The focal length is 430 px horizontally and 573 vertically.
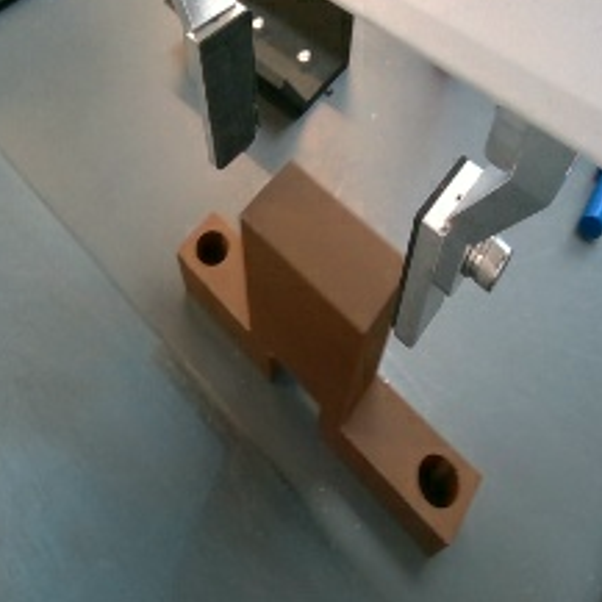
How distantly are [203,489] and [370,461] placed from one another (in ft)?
0.25

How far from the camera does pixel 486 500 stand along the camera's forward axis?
225 millimetres

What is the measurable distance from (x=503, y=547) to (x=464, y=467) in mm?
46

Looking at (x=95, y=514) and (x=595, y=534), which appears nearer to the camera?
(x=95, y=514)

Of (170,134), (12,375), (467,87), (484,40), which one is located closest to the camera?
(484,40)

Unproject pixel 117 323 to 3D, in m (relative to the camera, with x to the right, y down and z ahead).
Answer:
(-0.101, 0.009, 0.235)

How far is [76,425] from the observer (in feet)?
0.56

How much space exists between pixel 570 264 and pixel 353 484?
0.18m

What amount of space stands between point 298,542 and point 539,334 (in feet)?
0.58

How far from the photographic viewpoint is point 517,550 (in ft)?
0.71

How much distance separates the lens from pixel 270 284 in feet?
0.59

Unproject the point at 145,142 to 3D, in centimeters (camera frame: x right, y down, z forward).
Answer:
(-11.6, -8.9, 32.0)

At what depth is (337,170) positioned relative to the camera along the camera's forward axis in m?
0.31

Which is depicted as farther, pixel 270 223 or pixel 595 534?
pixel 595 534

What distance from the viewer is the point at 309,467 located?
0.23m

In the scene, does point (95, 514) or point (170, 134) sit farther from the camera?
point (170, 134)

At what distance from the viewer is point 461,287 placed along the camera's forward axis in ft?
0.91

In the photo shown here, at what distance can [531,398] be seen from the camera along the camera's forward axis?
0.25 meters

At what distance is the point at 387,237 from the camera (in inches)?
11.47

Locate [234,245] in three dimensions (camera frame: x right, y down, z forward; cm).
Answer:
(-3.8, -2.4, 24.7)

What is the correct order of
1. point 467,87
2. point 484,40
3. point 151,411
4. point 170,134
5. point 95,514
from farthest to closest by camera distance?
1. point 467,87
2. point 170,134
3. point 151,411
4. point 95,514
5. point 484,40

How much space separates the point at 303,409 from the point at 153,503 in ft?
0.32

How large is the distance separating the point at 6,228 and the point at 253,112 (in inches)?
6.65
